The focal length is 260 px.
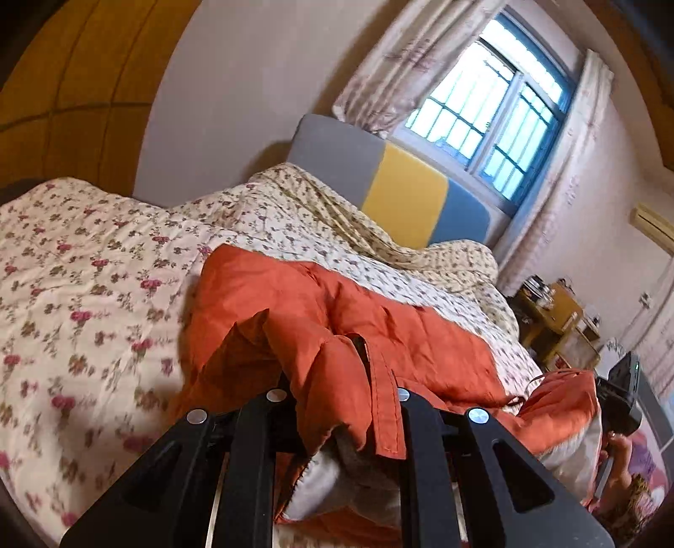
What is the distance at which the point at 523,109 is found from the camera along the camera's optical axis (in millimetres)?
1238

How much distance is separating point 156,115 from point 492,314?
212.0 cm

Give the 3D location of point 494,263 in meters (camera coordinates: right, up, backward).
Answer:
(0.864, 0.109, -1.240)

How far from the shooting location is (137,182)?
120.4cm

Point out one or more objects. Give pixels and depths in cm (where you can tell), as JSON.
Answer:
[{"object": "barred window", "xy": [496, 114]}, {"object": "cluttered wooden side table", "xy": [552, 320], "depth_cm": 148.8}, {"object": "floral bed quilt", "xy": [84, 294]}, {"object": "large orange puffer jacket", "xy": [320, 303], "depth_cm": 32.1}]

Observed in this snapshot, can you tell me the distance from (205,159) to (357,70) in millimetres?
932

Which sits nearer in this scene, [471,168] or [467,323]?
[467,323]

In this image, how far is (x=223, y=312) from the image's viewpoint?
22.5cm

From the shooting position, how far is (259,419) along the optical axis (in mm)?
68

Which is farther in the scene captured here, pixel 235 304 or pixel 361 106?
pixel 361 106

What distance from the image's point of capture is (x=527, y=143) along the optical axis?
138.4 cm

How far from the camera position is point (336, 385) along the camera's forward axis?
72 millimetres

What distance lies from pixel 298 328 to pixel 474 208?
1.424 metres

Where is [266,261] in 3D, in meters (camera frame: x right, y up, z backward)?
(-0.084, 0.027, -0.306)

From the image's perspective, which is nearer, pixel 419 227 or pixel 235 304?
pixel 235 304

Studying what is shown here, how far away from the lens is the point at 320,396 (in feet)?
0.230

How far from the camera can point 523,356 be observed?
0.672 m

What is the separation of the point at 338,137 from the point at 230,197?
0.552m
